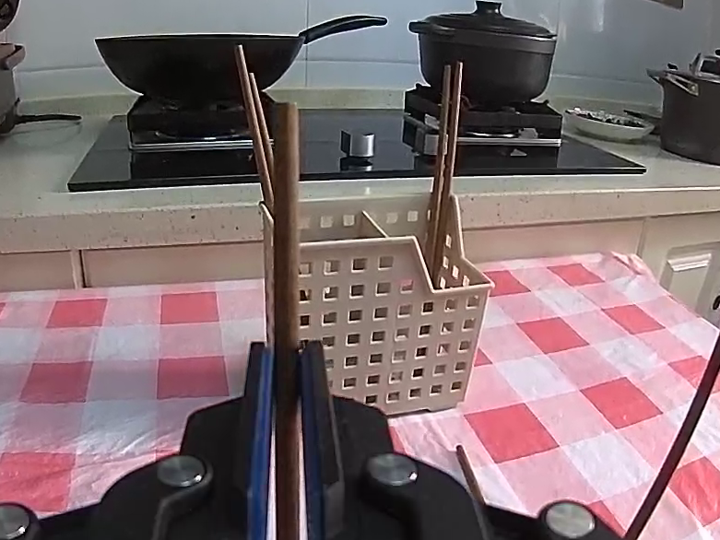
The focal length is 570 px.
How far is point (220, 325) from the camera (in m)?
0.528
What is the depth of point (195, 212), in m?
0.557
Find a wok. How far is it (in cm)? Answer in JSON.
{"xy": [184, 70], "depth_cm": 72.2}
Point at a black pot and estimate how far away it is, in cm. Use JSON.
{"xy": [507, 53], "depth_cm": 78.4}
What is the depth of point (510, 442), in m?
0.368
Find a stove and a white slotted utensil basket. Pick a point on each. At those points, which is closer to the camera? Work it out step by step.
Stove: at (138, 153), depth ≈ 73.4 cm
White slotted utensil basket: at (399, 340), depth ≈ 37.3 cm
Comparison: 37.3 < 73.4
Closer to the camera: white slotted utensil basket
